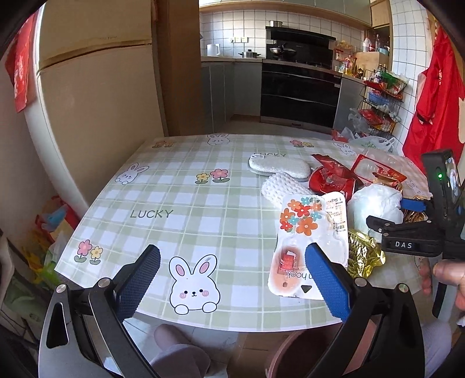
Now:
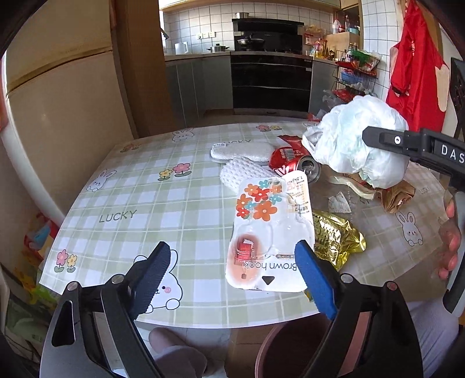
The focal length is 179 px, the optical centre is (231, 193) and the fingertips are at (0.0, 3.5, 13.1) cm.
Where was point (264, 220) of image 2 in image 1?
[306, 234]
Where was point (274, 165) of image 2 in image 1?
[313, 184]
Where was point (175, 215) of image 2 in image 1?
[214, 221]
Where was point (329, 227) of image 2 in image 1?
[357, 243]
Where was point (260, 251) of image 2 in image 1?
[301, 262]
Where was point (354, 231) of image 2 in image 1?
[376, 247]
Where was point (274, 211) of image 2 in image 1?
[315, 227]
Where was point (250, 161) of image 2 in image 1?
[291, 178]
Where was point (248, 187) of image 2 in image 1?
[290, 202]
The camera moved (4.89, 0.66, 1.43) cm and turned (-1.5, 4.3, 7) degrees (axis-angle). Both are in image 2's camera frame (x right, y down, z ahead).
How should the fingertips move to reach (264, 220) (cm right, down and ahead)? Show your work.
Same point in image 1: (306, 234)
Lens distortion: too large to triangulate
Depth by eye ≈ 23.4 cm
Right of the camera = (x − centre x) × depth / focal length = (264 − 231) × 23.4 / 179 = 4.3 cm
Down from the camera = (y − centre y) × depth / focal length = (220 − 193) × 23.4 / 179 = 3.5 cm
From the fingertips = (right, down, depth) − fingertips = (4.3, 3.5, 23.4) − (0.0, 3.5, 13.1) = (4.3, 0.0, 10.3) cm
Between the fingers? no
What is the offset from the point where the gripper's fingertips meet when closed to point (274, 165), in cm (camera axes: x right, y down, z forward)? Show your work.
Same point in image 1: (313, 184)
Lens distortion: too large to triangulate
Depth by eye ≈ 32.1 cm
Right of the camera ≈ 8.0 cm
Down from the camera ≈ -5.2 cm
From the fingertips = (right, down, depth) − fingertips = (8.0, -5.2, 32.1) − (0.0, 3.5, 13.1) = (8.0, -8.7, 19.0) cm
Between the fingers? no
